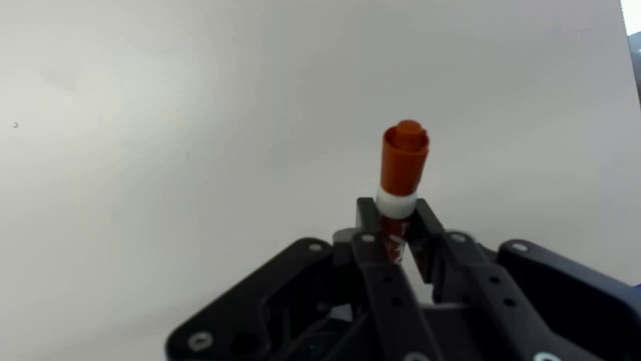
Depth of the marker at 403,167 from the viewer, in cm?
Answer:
14 cm.
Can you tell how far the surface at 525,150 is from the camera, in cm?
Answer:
35 cm.
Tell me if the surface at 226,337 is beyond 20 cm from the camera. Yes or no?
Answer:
No.
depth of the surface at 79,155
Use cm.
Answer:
27 cm.
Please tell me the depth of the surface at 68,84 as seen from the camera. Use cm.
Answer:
27 cm.
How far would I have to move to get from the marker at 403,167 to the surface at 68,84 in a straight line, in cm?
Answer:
26 cm.
